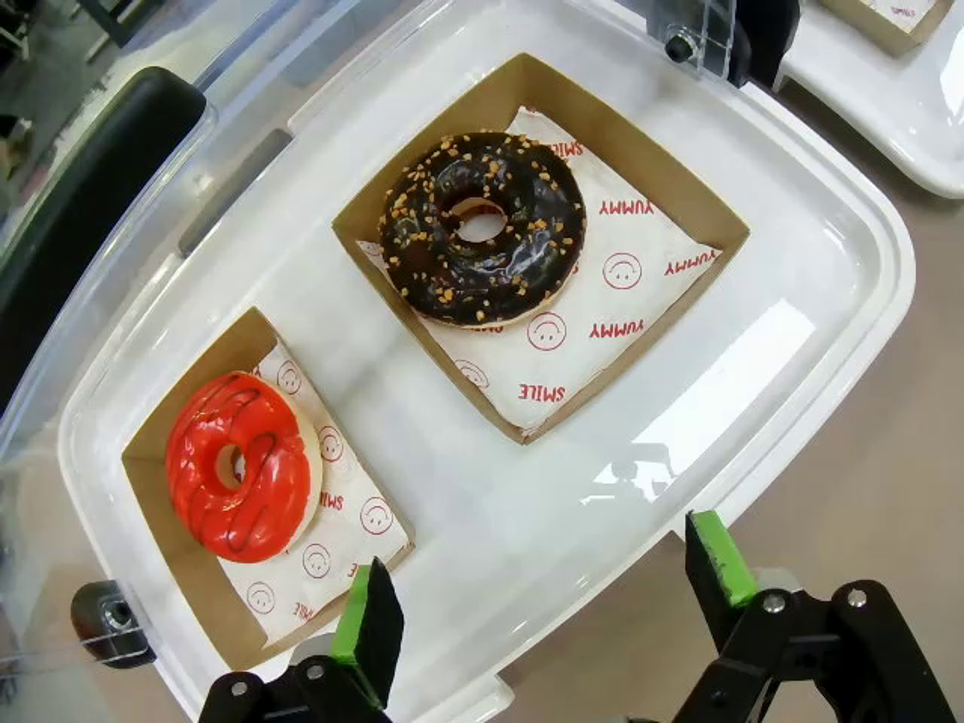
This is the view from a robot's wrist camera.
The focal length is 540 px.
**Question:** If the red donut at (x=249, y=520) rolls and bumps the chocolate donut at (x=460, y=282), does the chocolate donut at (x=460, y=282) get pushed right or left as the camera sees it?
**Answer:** right

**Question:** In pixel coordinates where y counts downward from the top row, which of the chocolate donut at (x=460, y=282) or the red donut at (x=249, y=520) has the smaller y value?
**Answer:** the chocolate donut

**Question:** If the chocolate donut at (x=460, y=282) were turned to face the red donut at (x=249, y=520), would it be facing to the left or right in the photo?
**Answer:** left

